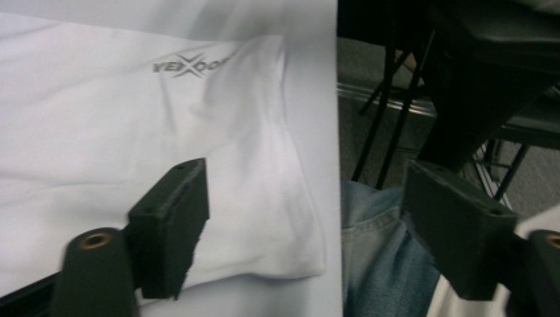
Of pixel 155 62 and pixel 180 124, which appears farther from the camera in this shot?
pixel 155 62

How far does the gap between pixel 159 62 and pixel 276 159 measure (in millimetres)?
122

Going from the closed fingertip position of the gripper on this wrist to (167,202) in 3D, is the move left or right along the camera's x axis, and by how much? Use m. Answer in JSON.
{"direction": "left", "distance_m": 0.037}

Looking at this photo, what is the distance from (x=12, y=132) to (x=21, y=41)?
8.9 cm

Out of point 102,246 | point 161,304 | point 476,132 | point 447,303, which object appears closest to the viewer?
point 102,246

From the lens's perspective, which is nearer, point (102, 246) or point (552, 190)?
point (102, 246)

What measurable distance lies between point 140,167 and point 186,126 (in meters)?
0.040

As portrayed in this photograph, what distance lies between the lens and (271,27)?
27.7cm

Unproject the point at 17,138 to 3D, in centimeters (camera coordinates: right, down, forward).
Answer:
(-15.1, -1.2, 16.4)

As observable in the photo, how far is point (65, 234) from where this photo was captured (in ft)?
0.456

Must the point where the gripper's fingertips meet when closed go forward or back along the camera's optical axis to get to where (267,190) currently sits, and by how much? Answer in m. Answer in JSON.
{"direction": "forward", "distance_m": 0.060}

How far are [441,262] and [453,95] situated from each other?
0.316 meters

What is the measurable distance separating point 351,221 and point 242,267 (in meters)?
0.152

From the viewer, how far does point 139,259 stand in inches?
2.64

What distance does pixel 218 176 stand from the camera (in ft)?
0.567

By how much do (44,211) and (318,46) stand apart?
24.1 cm

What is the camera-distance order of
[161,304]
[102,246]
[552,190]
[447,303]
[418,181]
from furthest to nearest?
[552,190]
[447,303]
[161,304]
[418,181]
[102,246]

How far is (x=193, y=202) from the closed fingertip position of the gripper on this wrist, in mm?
46

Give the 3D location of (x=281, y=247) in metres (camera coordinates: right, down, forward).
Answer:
(0.001, 0.048, 0.155)

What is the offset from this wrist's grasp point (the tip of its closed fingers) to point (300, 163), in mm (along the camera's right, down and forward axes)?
(4, -5, 77)

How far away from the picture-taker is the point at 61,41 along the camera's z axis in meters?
0.216

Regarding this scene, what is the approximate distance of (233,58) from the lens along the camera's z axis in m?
0.234

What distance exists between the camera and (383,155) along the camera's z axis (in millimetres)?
1063

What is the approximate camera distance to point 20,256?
129 millimetres

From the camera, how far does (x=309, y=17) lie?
0.299 metres

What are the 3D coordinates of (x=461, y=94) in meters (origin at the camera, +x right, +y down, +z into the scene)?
(0.206, -0.073, 0.323)

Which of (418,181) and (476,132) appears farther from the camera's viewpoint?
(476,132)
